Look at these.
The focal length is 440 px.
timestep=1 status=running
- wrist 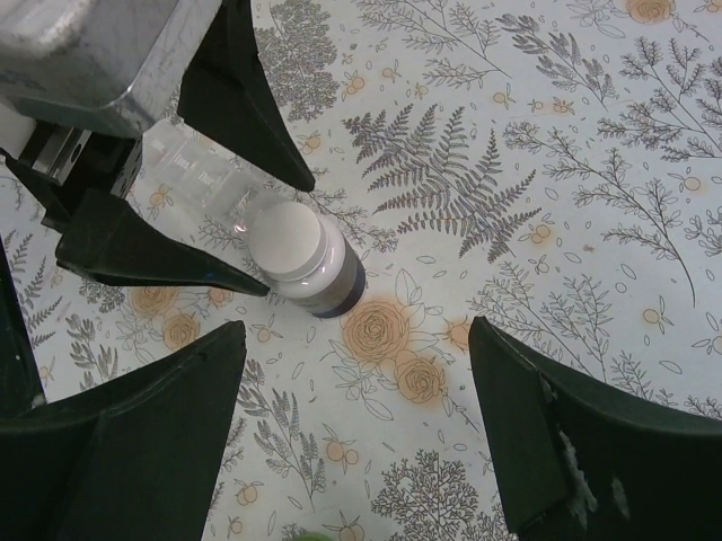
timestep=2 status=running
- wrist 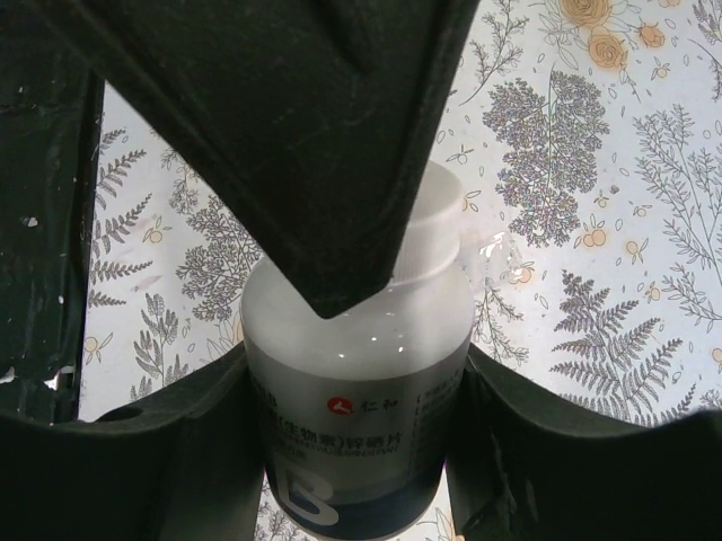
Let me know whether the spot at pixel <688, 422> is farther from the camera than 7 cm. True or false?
False

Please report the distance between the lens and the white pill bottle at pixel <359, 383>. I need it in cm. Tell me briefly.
Approximately 8.1 cm.

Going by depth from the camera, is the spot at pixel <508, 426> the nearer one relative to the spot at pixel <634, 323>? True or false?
True

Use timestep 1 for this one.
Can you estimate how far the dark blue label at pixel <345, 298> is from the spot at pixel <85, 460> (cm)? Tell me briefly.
About 20.7 cm apart.

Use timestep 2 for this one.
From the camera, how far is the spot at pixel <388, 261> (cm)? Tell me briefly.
It's roughly 6.9 cm from the lens.

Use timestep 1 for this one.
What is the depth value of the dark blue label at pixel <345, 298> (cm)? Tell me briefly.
Looks like 26.8 cm.

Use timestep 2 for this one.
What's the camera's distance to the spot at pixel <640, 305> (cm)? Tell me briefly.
Roughly 28.8 cm.

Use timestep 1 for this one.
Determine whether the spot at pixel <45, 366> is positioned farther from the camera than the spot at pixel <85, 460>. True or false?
True

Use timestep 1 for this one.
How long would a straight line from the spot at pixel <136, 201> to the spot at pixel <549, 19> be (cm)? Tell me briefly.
Around 34.9 cm, point to point.

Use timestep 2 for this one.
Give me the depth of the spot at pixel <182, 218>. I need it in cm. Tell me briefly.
27.3 cm from the camera.

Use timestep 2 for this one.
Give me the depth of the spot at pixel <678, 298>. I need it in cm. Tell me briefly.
Roughly 29.1 cm from the viewpoint.

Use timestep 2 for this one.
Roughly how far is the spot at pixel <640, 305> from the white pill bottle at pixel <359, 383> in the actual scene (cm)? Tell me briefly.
I'd say 27.6 cm.

